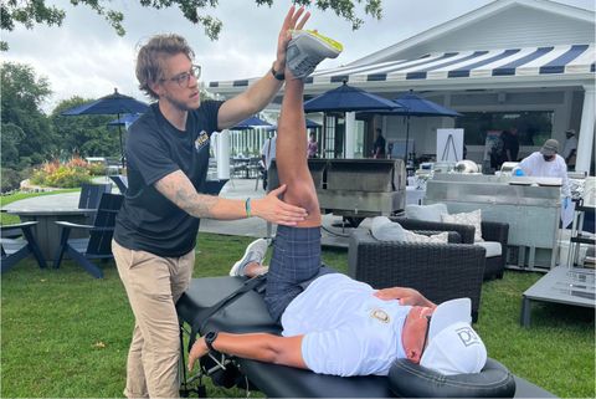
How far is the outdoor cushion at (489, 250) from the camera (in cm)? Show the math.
Edge pixels: (474, 243), (501, 243)
Real span ≈ 28.6 cm
Span in the image = 501 - 474 = 27 px
Focal length ≈ 460 px
Depth = focal length * real span / span in the image = 460 * 28.6 / 27 = 487.3 cm
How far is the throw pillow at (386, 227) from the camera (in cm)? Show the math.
Edge pixels: (369, 228), (405, 230)
Real span ≈ 31.1 cm
Span in the image = sqrt((405 - 369)^2 + (230 - 228)^2) = 36 px
Depth = focal length * real span / span in the image = 460 * 31.1 / 36 = 397.4 cm
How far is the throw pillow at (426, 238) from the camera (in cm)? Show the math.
Edge pixels: (405, 236), (448, 237)
Real span ≈ 38.1 cm
Span in the image = sqrt((448 - 405)^2 + (237 - 236)^2) = 43 px
Depth = focal length * real span / span in the image = 460 * 38.1 / 43 = 407.6 cm
